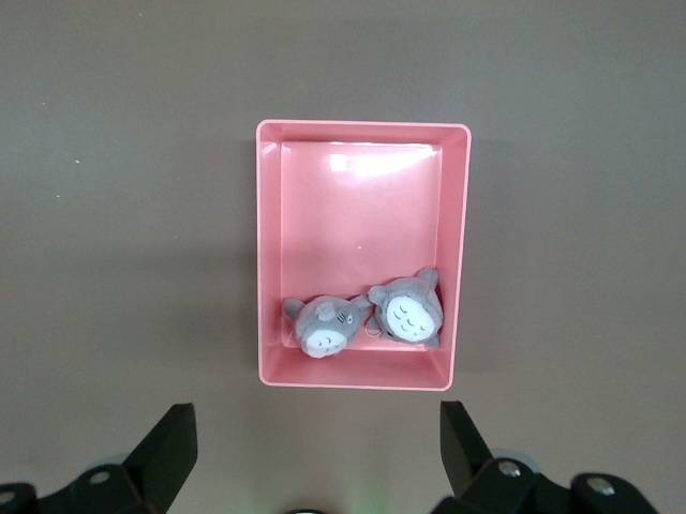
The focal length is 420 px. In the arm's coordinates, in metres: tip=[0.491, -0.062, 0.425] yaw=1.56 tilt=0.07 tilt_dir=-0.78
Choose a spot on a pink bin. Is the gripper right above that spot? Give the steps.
Pink bin: at (362, 198)
Spot straight below the gripper: (348, 251)
Offset right in the image ≈ 0.021 m
Offset up in the image ≈ 0.073 m
Image right, in the arm's axes = (cos(yaw), sin(yaw)) = (cos(1.56), sin(1.56)) = (0.011, 1.000)
Image up, in the arm's axes = (-sin(yaw), cos(yaw)) = (-1.000, 0.011)
Move = offset right * image right + offset up * image up = 0.021 * (0.011, 1.000) + 0.073 * (-1.000, 0.011) = (-0.073, 0.022) m
Goal = tip + move = (0.491, -0.062) + (-0.073, 0.022) = (0.418, -0.040) m
Length of the move = sqrt((-0.073)^2 + 0.022^2) = 0.076 m
Lined up (within 0.02 m)? 0.076 >= 0.02, so no
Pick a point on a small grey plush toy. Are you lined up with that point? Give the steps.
Small grey plush toy: at (408, 311)
Spot straight below the gripper: (348, 251)
Offset right in the image ≈ 0.078 m
Offset up in the image ≈ -0.067 m
Image right, in the arm's axes = (cos(yaw), sin(yaw)) = (cos(1.56), sin(1.56)) = (0.011, 1.000)
Image up, in the arm's axes = (-sin(yaw), cos(yaw)) = (-1.000, 0.011)
Move = offset right * image right + offset up * image up = 0.078 * (0.011, 1.000) + (-0.067) * (-1.000, 0.011) = (0.068, 0.077) m
Goal = tip + move = (0.491, -0.062) + (0.068, 0.077) = (0.559, 0.015) m
Length of the move = sqrt(0.068^2 + 0.077^2) = 0.103 m
Lined up (within 0.02 m)? 0.103 >= 0.02, so no
